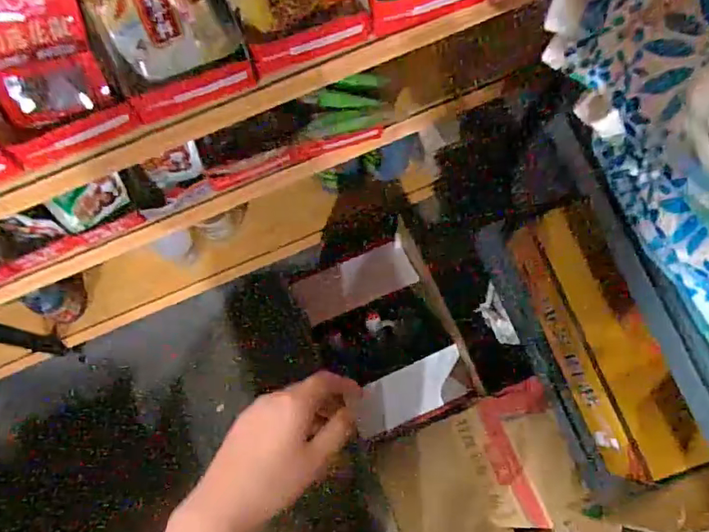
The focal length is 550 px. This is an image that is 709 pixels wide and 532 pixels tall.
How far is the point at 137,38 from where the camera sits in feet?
2.252

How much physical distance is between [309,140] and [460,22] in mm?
326

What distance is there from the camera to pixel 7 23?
0.643 meters

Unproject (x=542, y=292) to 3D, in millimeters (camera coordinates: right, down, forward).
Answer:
(298, 47, 906)

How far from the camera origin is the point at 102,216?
0.921 m

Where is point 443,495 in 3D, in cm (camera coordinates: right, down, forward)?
(16.9, 43.8, 101.6)

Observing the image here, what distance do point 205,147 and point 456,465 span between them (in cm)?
72.9

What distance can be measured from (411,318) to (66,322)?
768 millimetres

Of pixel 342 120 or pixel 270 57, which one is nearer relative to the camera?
pixel 270 57

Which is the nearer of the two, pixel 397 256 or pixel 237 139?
pixel 237 139

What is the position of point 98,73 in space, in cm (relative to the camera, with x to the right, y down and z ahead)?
(-31.5, -23.2, 69.6)

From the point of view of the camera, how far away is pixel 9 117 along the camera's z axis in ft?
2.210

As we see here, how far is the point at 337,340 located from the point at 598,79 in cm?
67.7

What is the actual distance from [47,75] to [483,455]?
843 mm

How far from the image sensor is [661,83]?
469 millimetres

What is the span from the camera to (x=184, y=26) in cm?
68.9

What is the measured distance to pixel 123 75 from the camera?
0.701 m

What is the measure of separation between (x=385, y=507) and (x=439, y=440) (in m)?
0.163

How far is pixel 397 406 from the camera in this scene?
1036mm

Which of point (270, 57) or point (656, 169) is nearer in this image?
point (656, 169)

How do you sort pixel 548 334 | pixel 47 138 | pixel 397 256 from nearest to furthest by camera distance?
pixel 47 138
pixel 548 334
pixel 397 256

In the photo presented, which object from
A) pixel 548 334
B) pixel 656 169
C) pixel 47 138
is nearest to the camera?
pixel 656 169

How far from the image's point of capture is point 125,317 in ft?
4.526
